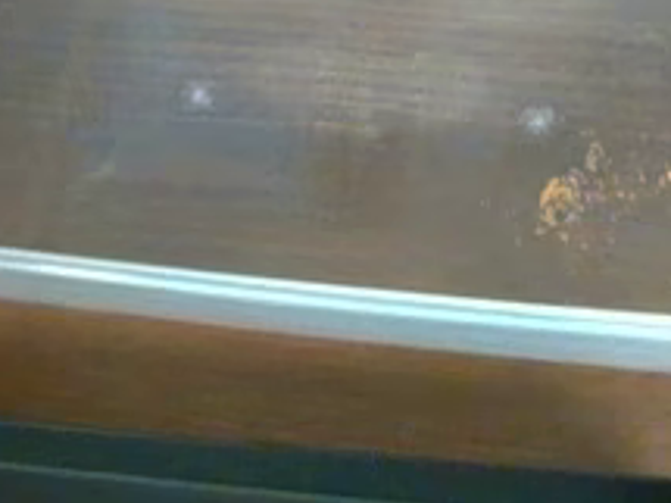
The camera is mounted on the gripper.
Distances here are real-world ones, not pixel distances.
Q1. Tell me how far it is between the spot at pixel 282,229 and the spot at pixel 42,429. Roughly is fine. Reply in plain English.
A1. Somewhere around 4 inches.

Q2. How far does the camera sit from the spot at pixel 516,373? Roughly is fine. Reply in plain English.
A2. It's 12 inches away.

Q3. Distance of the spot at pixel 273,401 relative to the spot at pixel 663,426? Roughly is fine. Reply in plain English.
A3. They're about 5 inches apart.

